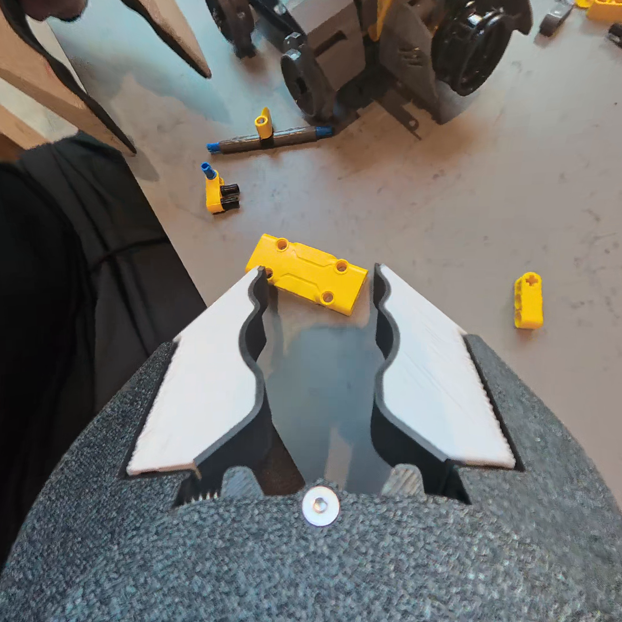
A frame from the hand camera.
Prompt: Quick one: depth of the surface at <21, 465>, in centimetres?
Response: 24.0cm.

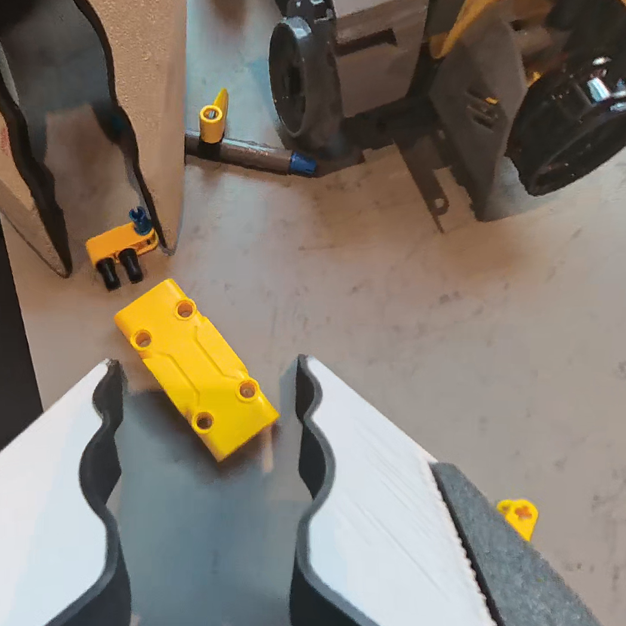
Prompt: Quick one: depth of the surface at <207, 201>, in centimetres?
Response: 17.4cm.

